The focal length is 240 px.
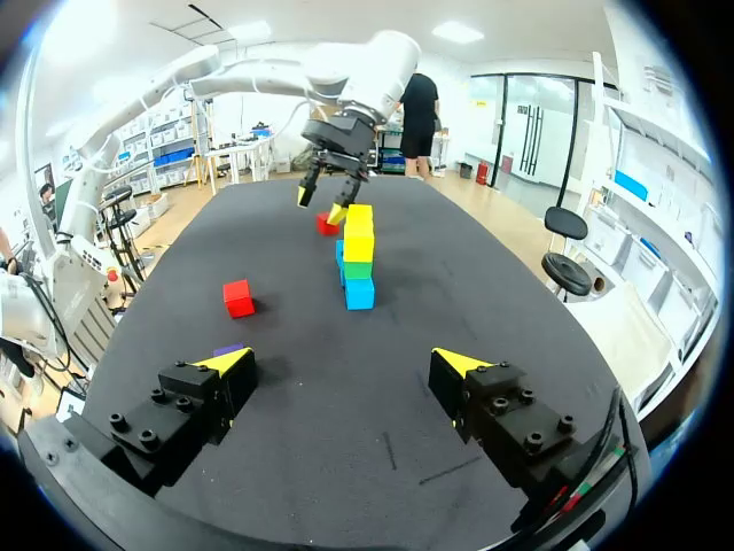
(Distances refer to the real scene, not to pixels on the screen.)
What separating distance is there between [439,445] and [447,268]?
0.878 feet

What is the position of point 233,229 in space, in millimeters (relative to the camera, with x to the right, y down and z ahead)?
(-237, -77, 444)

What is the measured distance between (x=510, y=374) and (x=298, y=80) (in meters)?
0.491

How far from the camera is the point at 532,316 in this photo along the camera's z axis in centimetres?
26.9

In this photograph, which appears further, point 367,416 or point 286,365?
point 286,365

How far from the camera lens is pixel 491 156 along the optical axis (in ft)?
12.178

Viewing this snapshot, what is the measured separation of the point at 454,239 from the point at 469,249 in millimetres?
40

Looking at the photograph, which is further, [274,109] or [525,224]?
[274,109]

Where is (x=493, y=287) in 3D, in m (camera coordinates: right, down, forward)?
(0.216, 0.031, 0.322)

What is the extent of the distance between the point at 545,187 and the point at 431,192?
3680mm

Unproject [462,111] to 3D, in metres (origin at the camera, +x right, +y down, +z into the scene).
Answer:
(2.239, -3.118, 3.762)

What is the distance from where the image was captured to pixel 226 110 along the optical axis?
3.177 m

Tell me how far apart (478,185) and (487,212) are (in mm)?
1472

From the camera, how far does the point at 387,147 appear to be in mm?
3823

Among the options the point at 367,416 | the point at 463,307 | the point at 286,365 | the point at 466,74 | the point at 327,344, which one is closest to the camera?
the point at 367,416

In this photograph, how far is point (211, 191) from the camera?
313.5 cm

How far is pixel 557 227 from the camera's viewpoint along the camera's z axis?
0.885m

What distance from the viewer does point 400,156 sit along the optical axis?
3837 mm

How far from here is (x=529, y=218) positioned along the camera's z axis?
275.6 centimetres

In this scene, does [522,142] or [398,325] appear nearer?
[398,325]

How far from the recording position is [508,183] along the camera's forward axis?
138.38 inches

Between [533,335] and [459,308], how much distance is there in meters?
0.116

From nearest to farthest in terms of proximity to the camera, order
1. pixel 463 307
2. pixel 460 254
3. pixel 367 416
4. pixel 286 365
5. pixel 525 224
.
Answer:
pixel 367 416, pixel 286 365, pixel 463 307, pixel 460 254, pixel 525 224
